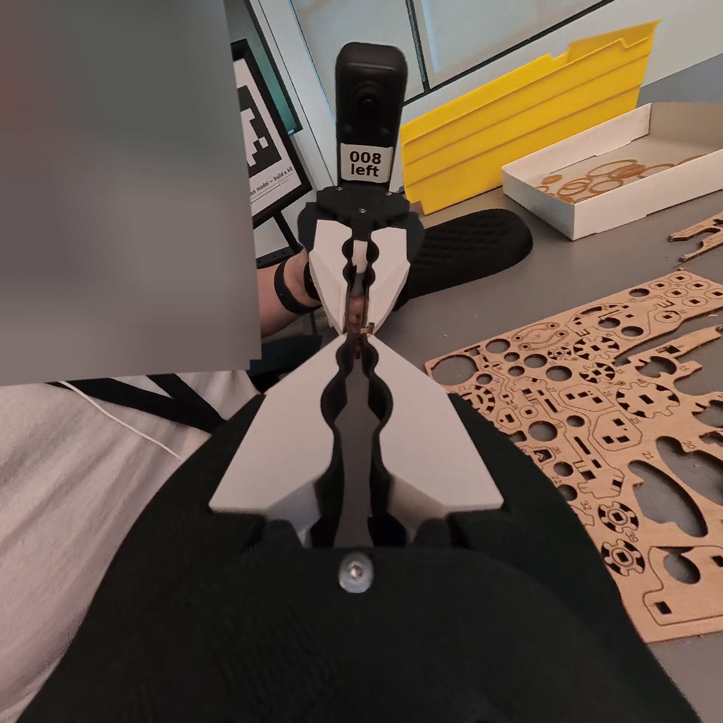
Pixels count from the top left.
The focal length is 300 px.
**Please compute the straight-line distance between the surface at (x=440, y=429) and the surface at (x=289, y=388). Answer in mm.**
~48 mm

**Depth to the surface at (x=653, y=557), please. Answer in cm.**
~11.2 cm

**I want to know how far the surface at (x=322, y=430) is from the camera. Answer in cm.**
~8.2 cm

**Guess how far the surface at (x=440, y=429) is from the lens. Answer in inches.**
~3.2 in

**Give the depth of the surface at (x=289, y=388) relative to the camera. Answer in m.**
~0.098 m

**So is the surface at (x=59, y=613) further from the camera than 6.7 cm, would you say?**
yes

